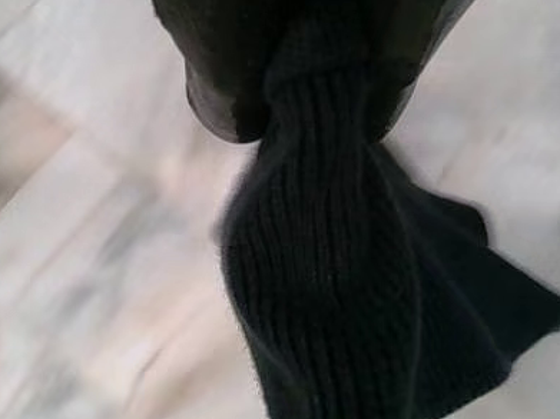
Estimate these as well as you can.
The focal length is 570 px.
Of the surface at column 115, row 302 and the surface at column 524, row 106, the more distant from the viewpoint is the surface at column 115, row 302.
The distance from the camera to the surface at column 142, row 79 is 836 millimetres.
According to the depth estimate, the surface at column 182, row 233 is 804 millimetres from the camera.
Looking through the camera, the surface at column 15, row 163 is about 871 millimetres away.
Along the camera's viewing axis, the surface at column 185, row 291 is 796 millimetres out.
